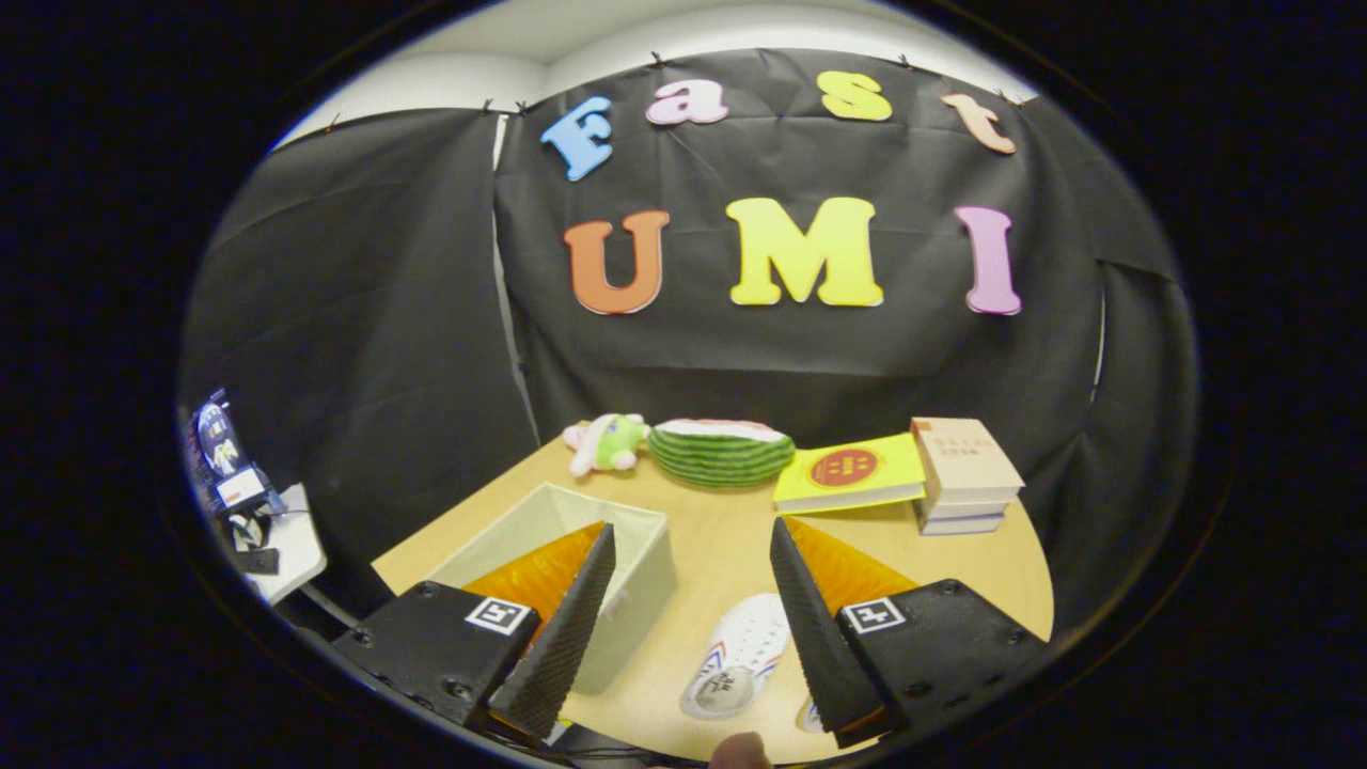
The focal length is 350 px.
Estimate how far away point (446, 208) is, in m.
0.659
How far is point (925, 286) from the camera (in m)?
0.630
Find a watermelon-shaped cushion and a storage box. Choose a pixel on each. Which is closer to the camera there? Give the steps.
Watermelon-shaped cushion: pixel (719, 452), depth ≈ 61.0 cm
Storage box: pixel (558, 511), depth ≈ 43.0 cm
Comparison: 43.0 < 61.0
Closer to the camera: storage box
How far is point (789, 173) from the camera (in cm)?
64.2
